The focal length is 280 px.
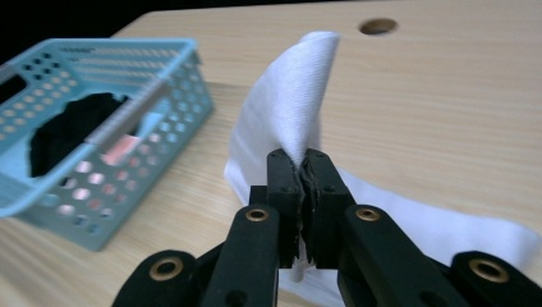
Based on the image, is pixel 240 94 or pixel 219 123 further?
pixel 240 94

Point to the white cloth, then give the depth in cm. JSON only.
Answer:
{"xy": [290, 109], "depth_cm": 10.2}

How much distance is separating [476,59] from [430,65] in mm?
44

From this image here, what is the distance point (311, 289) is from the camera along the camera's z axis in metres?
0.18

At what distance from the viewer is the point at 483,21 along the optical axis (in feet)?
1.07

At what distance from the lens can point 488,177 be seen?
20.1cm

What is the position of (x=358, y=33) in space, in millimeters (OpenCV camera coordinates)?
(119, -161, 373)

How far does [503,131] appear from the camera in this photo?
0.22m

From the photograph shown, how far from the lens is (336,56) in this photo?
348 mm

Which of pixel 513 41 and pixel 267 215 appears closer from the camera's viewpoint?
pixel 267 215

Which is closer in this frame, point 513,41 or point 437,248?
point 437,248

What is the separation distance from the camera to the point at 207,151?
0.939 ft

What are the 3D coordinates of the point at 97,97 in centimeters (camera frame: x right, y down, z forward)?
(-23.6, -7.6, 37.8)

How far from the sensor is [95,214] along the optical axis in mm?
220

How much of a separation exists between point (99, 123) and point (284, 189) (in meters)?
0.34

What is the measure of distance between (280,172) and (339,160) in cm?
16.2

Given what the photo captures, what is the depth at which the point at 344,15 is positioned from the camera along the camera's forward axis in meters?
0.41

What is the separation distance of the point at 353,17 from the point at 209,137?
0.28 metres
